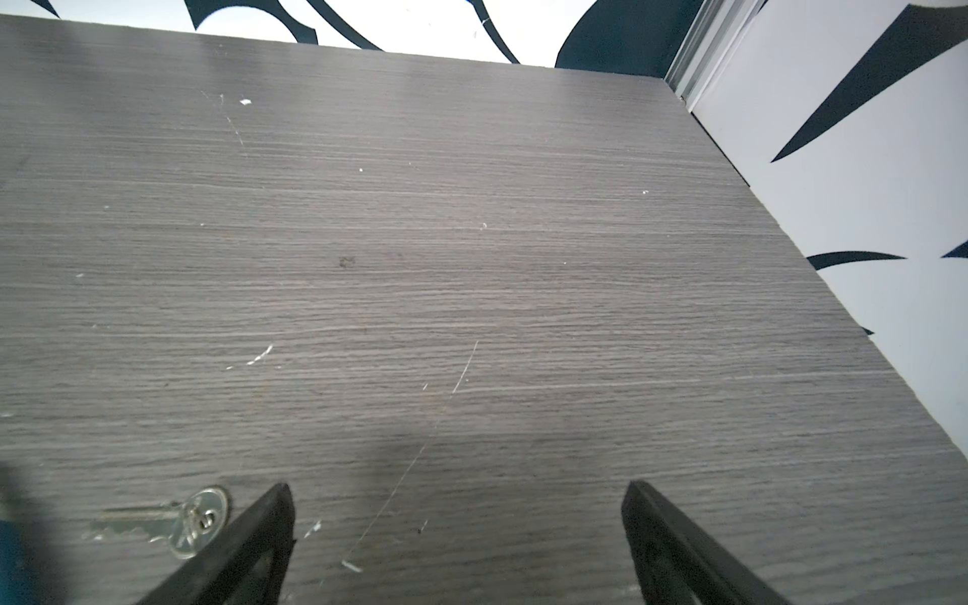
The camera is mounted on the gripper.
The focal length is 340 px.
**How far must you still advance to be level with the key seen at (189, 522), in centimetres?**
1.2 centimetres

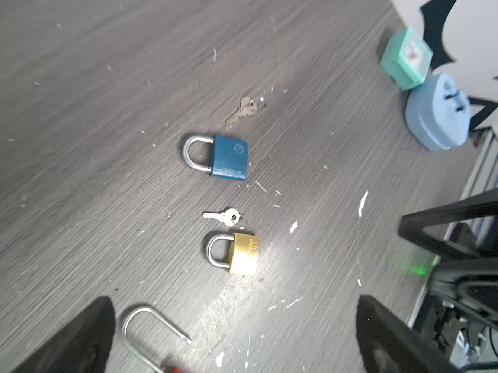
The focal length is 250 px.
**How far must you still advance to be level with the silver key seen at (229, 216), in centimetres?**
13.6 centimetres

